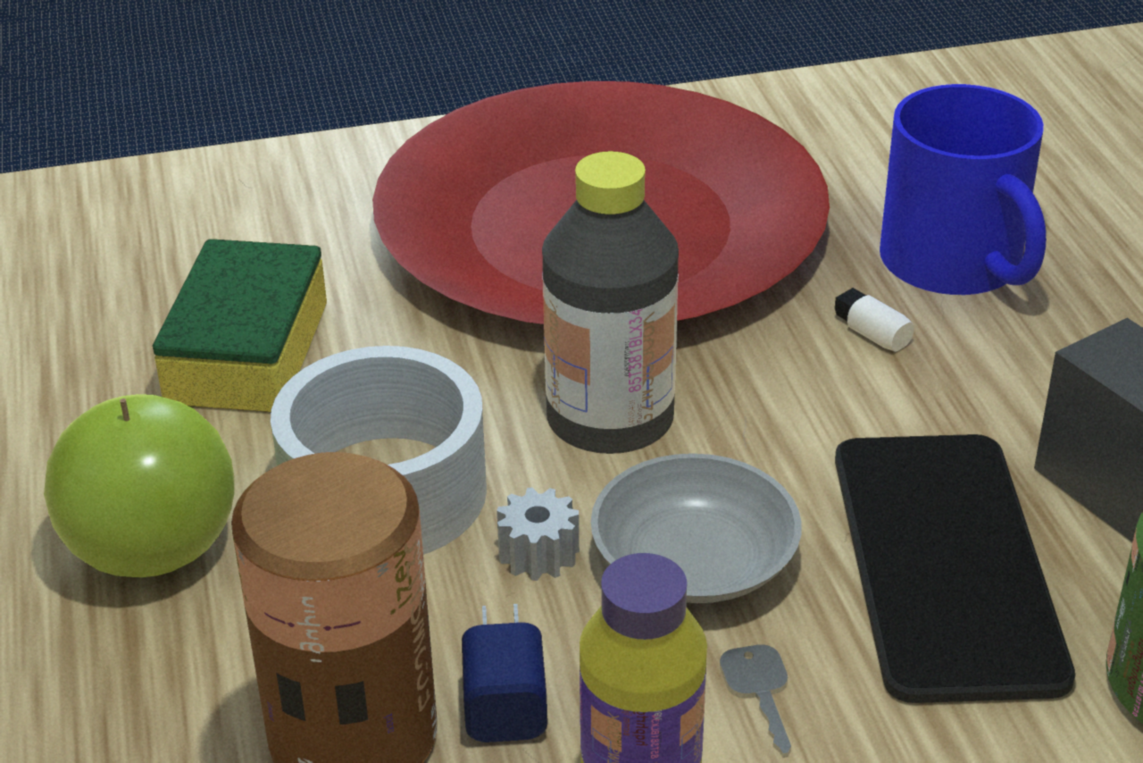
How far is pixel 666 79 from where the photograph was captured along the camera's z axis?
2.548m

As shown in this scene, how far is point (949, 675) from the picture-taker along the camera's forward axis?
74.5cm

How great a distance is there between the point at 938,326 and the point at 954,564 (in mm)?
182

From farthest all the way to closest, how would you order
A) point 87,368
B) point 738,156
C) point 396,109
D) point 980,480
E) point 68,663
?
1. point 396,109
2. point 738,156
3. point 87,368
4. point 980,480
5. point 68,663

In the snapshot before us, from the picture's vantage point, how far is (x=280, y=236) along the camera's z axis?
1.014 meters

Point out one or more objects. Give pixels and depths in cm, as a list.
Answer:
- gear [538,533]: 79.3 cm
- sponge [240,324]: 89.0 cm

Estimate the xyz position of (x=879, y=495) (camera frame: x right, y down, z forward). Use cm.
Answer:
(13.6, 5.0, 83.0)

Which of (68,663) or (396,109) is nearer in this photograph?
(68,663)

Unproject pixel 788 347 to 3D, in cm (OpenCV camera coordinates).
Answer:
(10.8, -1.7, 93.0)

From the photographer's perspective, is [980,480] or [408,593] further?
[980,480]

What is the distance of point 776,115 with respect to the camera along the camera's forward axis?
43.66 inches

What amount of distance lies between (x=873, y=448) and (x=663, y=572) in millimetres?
226

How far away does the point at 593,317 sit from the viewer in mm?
821

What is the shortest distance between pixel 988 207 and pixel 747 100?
0.233 metres

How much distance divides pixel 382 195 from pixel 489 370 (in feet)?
0.464

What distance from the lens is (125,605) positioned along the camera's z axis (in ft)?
2.604

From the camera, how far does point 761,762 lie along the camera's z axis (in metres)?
0.722

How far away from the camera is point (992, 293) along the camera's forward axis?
37.96 inches
